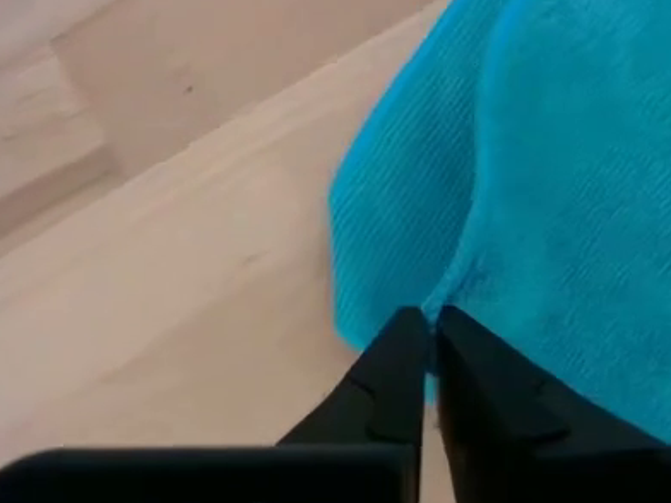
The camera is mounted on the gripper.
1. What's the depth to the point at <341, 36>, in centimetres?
The distance from the camera to the point at <341, 36> is 16.4 centimetres.
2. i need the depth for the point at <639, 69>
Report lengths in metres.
From the lens, the point at <639, 69> is about 0.148 metres away.
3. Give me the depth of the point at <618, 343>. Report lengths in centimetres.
Seen from the camera, the point at <618, 343> lies at a depth of 15.7 centimetres.
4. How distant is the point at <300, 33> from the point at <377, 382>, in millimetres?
Straight-line distance, the point at <377, 382> to the point at <300, 33>: 124 millimetres.
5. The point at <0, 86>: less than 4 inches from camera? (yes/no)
No
